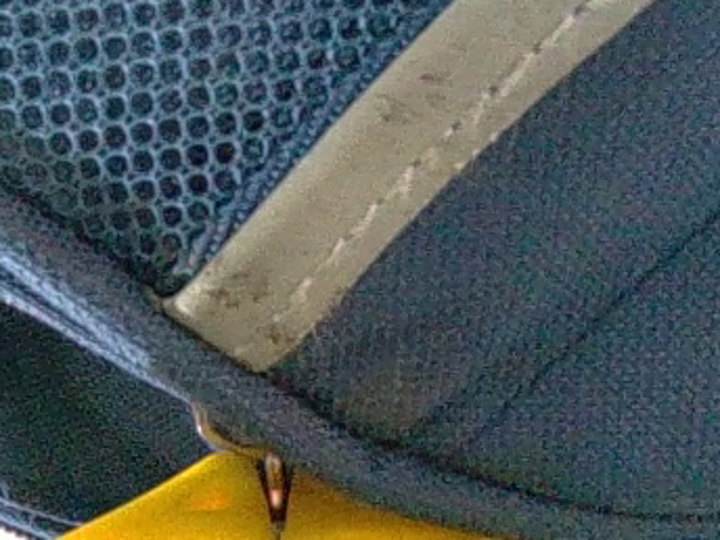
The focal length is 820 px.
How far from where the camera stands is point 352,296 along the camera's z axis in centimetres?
7.5

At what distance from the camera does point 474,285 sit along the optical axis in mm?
76

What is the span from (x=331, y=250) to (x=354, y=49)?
0.018 metres

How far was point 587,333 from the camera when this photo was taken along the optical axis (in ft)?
0.272

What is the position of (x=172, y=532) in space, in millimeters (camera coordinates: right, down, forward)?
(-17, 23, 74)

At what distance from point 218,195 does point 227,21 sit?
0.59 inches

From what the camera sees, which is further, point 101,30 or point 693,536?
point 693,536

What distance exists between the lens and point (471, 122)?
2.82 inches

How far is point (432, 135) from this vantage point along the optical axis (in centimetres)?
7.2

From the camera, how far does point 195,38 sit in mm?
67

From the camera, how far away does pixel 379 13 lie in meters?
0.069

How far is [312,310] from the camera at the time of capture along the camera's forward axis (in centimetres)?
7.5

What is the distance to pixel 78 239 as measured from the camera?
0.070 metres

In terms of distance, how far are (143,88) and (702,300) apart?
0.057m

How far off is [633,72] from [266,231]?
0.034 m

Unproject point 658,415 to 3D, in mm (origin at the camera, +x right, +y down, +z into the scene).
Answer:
(29, 14, 86)

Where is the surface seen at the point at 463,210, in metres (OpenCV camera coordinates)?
(0.009, -0.005, 0.074)

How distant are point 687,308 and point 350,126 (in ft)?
0.128

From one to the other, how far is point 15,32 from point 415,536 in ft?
0.183
